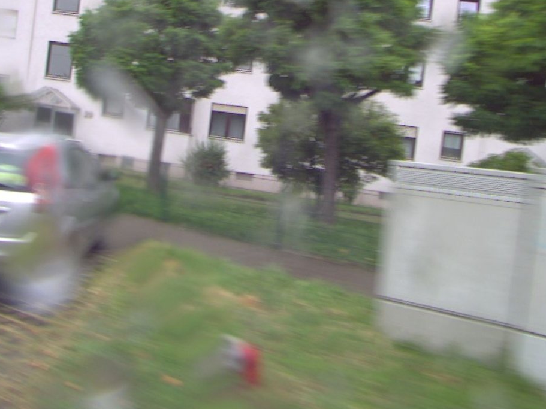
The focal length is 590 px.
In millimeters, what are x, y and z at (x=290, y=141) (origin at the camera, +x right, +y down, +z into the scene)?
(375, -1387, 13501)

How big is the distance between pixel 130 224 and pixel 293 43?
4150mm

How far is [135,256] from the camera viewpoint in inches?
296

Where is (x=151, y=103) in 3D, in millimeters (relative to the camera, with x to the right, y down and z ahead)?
(-2980, -2362, 14217)

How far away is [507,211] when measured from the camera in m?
4.82

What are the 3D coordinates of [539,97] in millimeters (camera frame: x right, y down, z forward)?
(3928, -1524, 8827)

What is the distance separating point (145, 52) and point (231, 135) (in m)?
14.1

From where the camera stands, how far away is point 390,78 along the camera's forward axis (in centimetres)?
1004

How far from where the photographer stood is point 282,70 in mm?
9381

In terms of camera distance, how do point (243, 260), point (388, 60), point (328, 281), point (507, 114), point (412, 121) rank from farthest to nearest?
point (412, 121), point (507, 114), point (388, 60), point (243, 260), point (328, 281)

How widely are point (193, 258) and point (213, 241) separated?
249cm

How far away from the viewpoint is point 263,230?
34.8 feet

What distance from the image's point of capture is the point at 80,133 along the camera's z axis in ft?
82.3

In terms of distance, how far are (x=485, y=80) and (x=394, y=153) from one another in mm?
4215

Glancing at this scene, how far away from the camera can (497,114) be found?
9.64m

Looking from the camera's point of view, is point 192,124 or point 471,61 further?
point 192,124

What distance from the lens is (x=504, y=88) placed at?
8.81m

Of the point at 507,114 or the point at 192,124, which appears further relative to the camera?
the point at 192,124

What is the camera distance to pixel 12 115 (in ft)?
81.8

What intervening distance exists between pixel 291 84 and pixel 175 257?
12.5 feet

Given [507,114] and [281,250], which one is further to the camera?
[507,114]

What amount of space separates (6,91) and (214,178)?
859 centimetres

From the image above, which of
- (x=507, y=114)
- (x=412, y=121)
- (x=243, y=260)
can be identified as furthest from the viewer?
(x=412, y=121)
